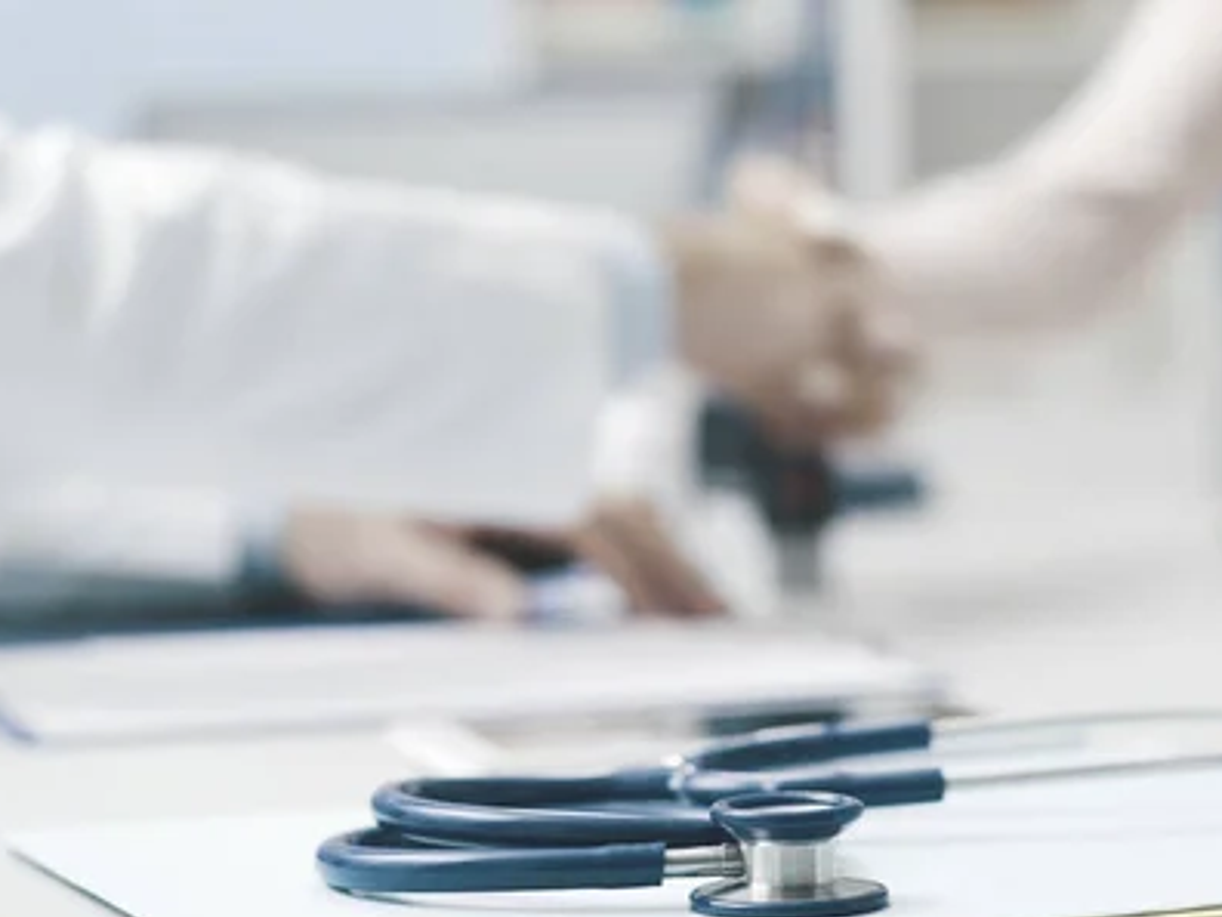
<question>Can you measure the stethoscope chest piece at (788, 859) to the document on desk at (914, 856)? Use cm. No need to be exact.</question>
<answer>6</answer>
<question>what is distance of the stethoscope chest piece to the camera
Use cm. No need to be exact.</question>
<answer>87</answer>
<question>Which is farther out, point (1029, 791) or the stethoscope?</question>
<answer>point (1029, 791)</answer>
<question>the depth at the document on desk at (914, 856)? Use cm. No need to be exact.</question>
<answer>92</answer>
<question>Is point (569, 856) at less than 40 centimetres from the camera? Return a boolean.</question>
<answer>False</answer>
